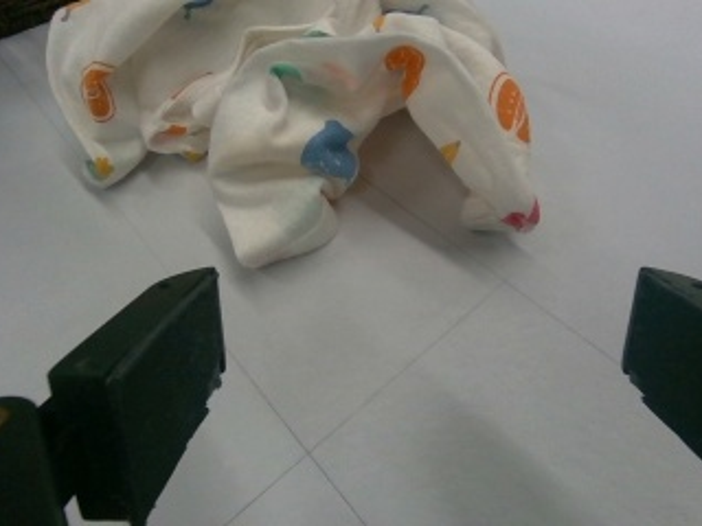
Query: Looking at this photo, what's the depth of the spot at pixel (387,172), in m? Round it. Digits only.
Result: 0.22
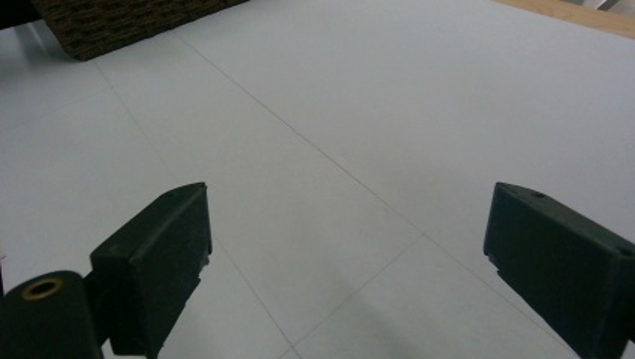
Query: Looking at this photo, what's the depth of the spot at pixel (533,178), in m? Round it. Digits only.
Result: 0.20
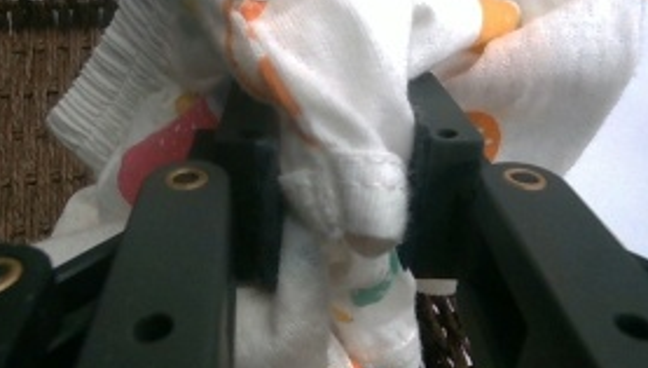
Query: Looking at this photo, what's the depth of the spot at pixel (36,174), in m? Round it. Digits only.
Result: 0.24
